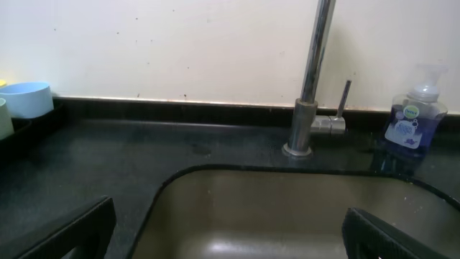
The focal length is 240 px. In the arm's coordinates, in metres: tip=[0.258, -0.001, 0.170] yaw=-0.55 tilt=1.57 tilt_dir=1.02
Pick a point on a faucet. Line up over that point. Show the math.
Faucet: at (309, 123)
Spot straight below the gripper: below the image
Error right in the image ≈ 0.133 m
Error up in the image ≈ 0.296 m
Image right, in the arm's axes = (cos(yaw), sin(yaw)) = (cos(-0.55), sin(-0.55)) = (0.853, -0.523)
Image up, in the arm's axes = (-sin(yaw), cos(yaw)) = (0.523, 0.853)
Move = error right * image right + error up * image up = 0.133 * (0.853, -0.523) + 0.296 * (0.523, 0.853) = (0.268, 0.183) m
New position = tip + move = (0.258, -0.001) + (0.268, 0.183) = (0.526, 0.182) m
Length of the move = sqrt(0.268^2 + 0.183^2) = 0.325 m
Lined up already (within 0.02 m)? 0.325 >= 0.02, so no
